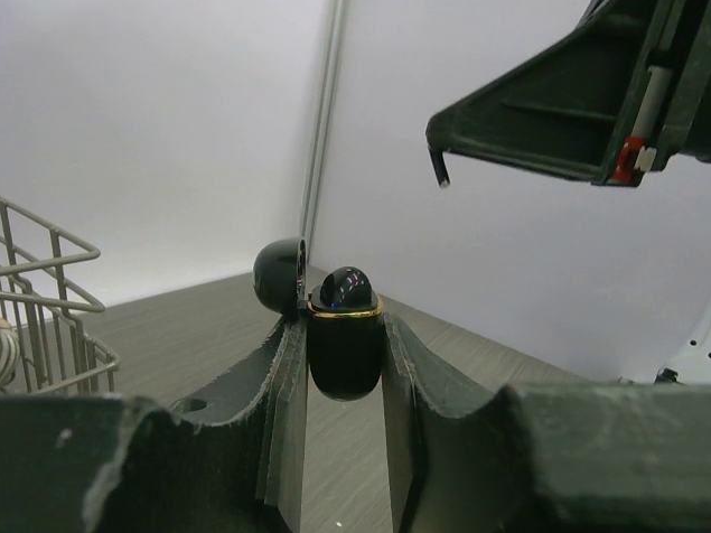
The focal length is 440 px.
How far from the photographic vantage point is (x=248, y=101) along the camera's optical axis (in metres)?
0.86

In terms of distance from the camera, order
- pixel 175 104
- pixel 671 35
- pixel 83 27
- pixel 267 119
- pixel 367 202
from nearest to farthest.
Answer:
pixel 671 35, pixel 83 27, pixel 175 104, pixel 267 119, pixel 367 202

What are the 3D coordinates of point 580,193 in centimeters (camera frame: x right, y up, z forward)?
(38.2, 12.5, 74.2)

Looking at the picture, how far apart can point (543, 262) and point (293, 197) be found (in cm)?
57.4

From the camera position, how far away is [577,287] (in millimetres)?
769

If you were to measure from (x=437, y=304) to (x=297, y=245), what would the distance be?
80.7 cm

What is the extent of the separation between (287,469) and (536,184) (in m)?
0.79

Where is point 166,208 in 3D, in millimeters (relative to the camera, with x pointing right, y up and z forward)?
(-341, 104, 791)

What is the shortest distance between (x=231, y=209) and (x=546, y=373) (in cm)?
68.0

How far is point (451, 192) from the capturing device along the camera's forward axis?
87.7 centimetres

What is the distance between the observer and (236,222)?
93.4 cm

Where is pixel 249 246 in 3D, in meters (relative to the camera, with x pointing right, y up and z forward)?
(-0.238, 0.044, 0.984)

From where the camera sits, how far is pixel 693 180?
0.65m

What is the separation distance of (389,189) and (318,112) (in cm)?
25.1

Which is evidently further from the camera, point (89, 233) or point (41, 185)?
point (89, 233)

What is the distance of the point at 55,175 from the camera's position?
62.9 centimetres

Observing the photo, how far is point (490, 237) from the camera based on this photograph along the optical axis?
2.766 ft

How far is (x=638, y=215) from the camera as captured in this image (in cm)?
69.9

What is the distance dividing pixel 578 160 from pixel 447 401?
161 mm

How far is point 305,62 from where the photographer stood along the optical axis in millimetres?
938

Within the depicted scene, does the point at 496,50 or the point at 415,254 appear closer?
the point at 496,50

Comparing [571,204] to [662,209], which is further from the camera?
[571,204]

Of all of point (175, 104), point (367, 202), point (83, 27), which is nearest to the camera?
point (83, 27)
